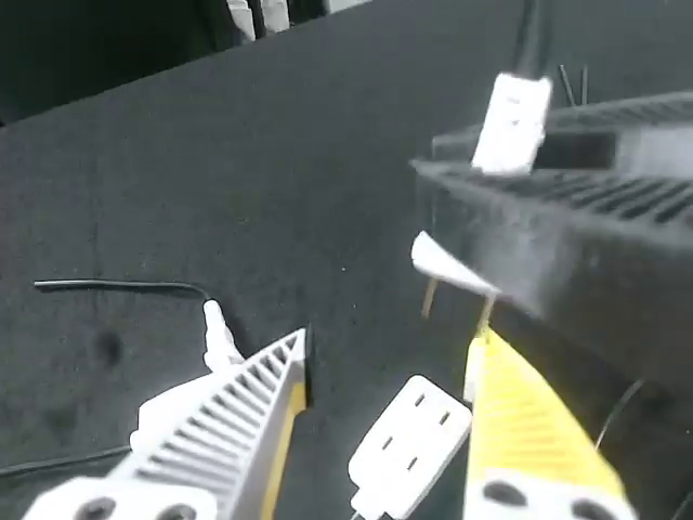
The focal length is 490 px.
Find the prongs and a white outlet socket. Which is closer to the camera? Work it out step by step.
Prongs: at (429, 296), depth: about 25.5 cm
White outlet socket: at (412, 445), depth: about 20.0 cm
Comparison: 20.0 < 25.5
Answer: white outlet socket
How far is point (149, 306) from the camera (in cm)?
27.8
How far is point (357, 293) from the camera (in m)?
0.26
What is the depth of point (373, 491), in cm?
19.4
